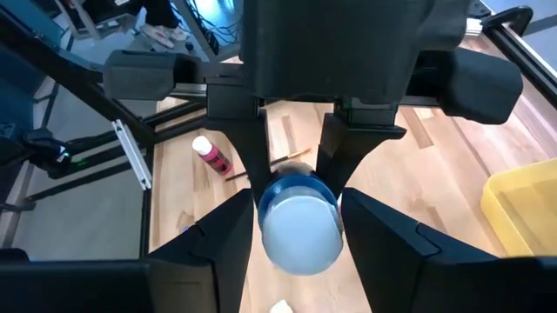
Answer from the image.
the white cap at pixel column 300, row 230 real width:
26 mm
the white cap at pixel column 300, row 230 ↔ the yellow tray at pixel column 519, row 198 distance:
448 mm
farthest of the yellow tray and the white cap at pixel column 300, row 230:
The yellow tray
